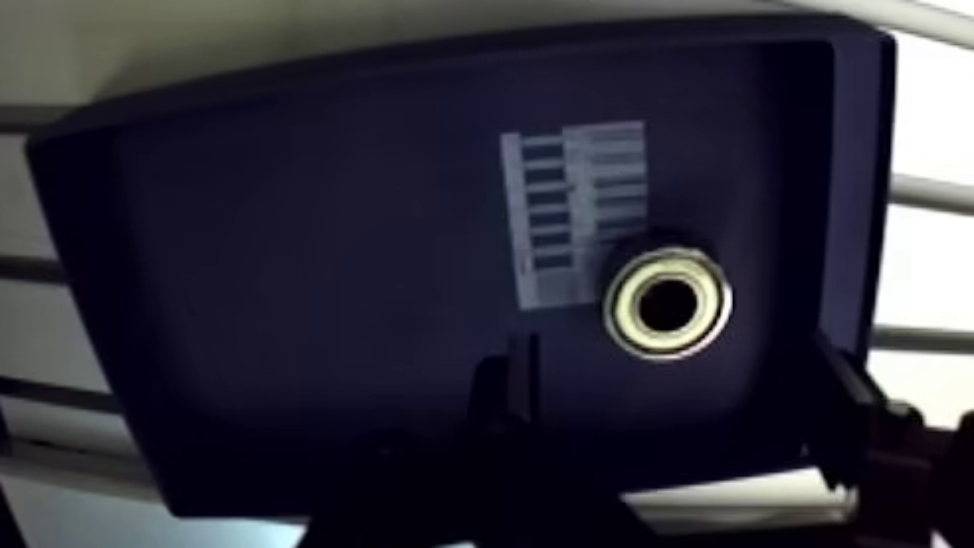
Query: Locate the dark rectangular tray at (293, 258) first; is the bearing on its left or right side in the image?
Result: right
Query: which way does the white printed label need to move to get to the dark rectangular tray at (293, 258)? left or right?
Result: left
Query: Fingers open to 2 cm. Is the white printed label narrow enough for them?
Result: no
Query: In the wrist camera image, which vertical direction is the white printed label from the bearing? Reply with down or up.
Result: up
